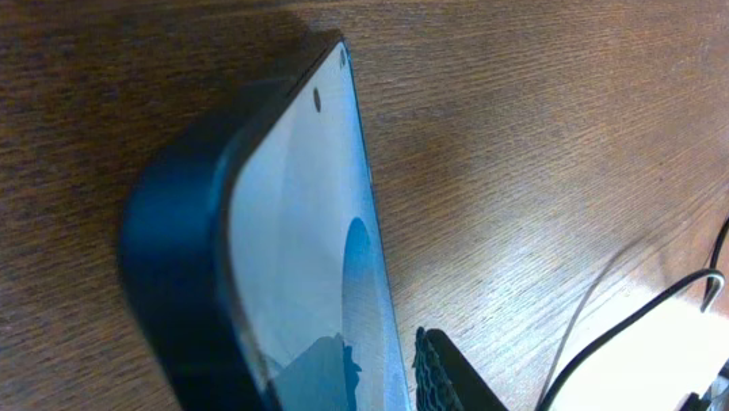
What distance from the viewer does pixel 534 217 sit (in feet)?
0.562

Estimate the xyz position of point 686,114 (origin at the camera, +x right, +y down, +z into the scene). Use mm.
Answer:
(184, -52, 240)

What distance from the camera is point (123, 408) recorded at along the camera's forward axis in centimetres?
9.4

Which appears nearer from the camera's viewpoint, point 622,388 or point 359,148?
point 359,148

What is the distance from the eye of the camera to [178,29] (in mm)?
79

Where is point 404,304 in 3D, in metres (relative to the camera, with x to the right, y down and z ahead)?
(0.013, 0.031, 0.139)

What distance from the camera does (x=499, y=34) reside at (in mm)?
129

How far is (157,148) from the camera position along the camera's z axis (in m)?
0.083

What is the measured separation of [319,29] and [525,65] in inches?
3.05

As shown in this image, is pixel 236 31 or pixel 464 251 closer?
pixel 236 31

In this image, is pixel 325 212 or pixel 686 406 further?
pixel 686 406

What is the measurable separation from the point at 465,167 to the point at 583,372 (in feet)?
0.625

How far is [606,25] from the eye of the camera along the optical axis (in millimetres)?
163

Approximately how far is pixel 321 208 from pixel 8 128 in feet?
0.164

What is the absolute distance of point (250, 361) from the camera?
49 millimetres

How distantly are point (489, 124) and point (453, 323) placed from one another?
0.235 feet

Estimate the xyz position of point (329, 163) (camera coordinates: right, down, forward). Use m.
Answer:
(-0.007, -0.008, 0.086)

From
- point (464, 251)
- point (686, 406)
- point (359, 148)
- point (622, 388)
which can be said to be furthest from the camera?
point (686, 406)

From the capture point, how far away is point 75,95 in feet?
0.240

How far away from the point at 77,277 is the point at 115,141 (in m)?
0.026

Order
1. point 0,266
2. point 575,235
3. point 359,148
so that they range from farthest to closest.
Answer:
point 575,235 > point 359,148 > point 0,266

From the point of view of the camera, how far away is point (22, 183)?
0.073m

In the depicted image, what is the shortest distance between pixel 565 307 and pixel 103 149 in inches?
8.16
